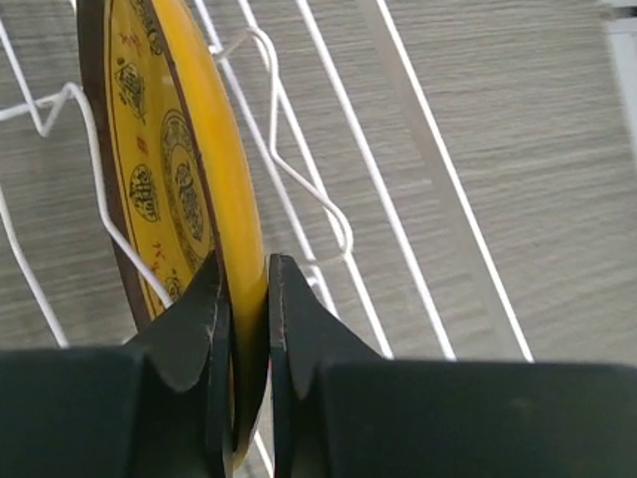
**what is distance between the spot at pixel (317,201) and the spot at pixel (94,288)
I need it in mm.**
About 111 mm.

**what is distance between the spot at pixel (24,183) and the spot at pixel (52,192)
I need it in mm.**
About 12 mm.

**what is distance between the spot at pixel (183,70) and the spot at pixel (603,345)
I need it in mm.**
About 321 mm.

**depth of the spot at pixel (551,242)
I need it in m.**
Depth: 0.343 m.

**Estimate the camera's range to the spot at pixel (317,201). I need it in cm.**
The depth is 28.4 cm.

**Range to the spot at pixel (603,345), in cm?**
Approximately 35.2 cm.

